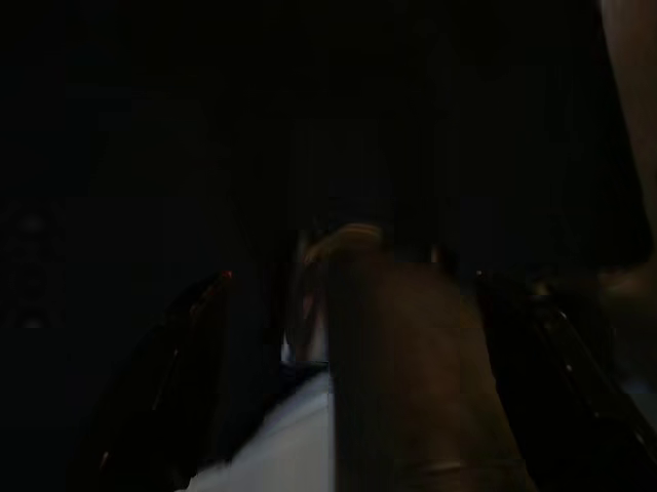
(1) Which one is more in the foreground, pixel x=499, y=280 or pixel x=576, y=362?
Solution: The closer one is pixel x=576, y=362.
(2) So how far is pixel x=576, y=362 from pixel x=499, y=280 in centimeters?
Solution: Around 2.8 centimetres, point to point.
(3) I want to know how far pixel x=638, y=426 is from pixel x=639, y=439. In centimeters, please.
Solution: Looks like 0.2 centimetres.
